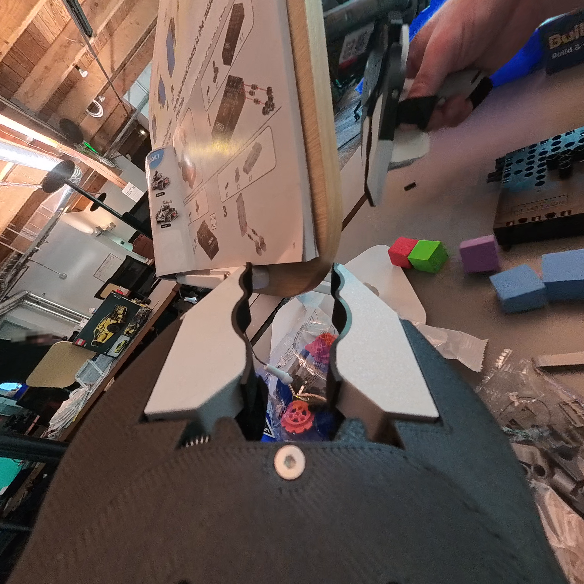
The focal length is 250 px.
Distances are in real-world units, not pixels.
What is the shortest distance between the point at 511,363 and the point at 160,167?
0.359 m

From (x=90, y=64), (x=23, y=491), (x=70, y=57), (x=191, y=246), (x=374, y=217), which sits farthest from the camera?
(x=90, y=64)

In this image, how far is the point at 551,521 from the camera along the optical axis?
0.399 feet

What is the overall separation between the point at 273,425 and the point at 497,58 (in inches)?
16.74

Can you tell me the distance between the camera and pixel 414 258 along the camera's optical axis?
26.6 cm

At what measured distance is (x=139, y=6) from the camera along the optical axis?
4.725 meters

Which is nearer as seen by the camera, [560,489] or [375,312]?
[375,312]

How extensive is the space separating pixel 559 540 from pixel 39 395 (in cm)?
334.8

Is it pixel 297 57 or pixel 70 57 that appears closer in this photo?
pixel 297 57

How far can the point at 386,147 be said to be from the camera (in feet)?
0.810

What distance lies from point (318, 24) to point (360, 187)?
16.40 inches

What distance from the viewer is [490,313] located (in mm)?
208

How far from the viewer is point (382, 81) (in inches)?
9.14

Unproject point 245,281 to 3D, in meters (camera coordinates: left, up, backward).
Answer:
(0.023, 0.005, -0.120)

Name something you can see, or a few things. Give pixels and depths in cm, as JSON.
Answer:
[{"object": "wooden book stand", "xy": [319, 158], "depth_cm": 10.2}, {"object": "wood-plank ceiling", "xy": [38, 38], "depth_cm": 341.9}]

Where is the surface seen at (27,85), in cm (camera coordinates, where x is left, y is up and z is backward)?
(398.9, 311.6, -370.0)

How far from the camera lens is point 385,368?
73 mm

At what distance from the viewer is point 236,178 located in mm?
154
